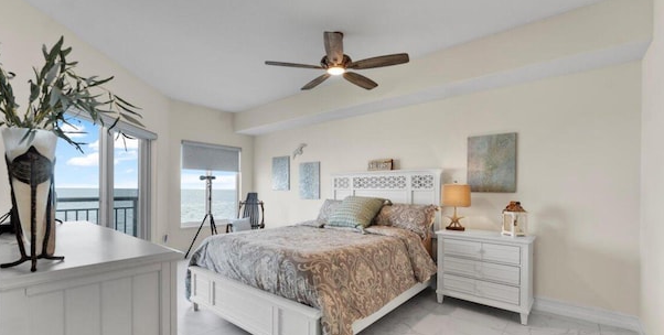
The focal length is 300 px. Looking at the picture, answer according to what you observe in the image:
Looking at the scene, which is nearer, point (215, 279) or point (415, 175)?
point (215, 279)

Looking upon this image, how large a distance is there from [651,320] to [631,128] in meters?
1.50

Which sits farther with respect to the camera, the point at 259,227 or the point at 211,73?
the point at 259,227

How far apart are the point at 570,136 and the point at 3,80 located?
370cm

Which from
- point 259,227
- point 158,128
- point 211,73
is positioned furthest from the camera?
point 259,227

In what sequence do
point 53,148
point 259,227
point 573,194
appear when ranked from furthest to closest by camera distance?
point 259,227, point 573,194, point 53,148

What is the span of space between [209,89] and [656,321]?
16.3 ft

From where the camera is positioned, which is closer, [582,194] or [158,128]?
[582,194]

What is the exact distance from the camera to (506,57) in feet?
9.02

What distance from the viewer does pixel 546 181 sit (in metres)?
2.96

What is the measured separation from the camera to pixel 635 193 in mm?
2570

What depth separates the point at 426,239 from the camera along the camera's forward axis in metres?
3.25

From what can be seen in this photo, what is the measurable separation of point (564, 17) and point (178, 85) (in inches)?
168

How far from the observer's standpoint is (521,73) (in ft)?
9.26

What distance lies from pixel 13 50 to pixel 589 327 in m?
4.89

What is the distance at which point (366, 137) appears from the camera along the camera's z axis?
429 centimetres

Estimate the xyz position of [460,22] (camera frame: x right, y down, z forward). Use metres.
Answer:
(1.09, -1.23, 2.59)

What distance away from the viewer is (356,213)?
3425 millimetres

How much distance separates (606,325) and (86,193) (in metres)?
5.23

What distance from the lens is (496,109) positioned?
323 cm

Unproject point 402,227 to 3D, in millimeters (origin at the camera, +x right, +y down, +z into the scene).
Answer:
(754, 650, 3300)

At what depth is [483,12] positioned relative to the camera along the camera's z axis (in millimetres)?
2455

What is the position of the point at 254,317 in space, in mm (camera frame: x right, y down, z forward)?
(-594, 1147, 2319)
